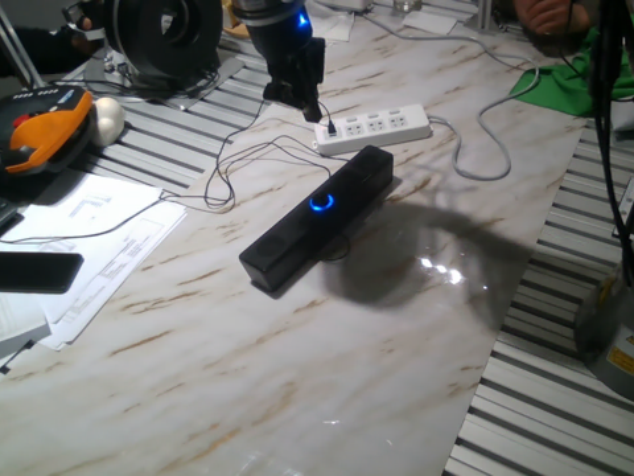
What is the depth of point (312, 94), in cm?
82.4
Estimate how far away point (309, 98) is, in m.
0.808
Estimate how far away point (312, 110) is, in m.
0.826
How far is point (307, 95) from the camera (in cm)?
80.2
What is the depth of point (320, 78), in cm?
82.2
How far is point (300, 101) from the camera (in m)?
0.791
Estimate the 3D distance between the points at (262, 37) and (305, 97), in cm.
10.6
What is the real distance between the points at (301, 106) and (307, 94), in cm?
1.9
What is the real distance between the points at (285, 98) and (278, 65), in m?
0.041
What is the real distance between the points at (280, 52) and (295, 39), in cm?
2.4
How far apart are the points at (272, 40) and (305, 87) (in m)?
0.087
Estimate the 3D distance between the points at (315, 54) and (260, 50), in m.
0.097
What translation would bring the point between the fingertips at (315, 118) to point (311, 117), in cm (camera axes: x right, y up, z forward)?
-0.3, -0.2, -2.2
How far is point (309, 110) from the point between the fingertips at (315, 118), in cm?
2.9
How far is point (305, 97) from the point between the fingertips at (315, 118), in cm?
5.5
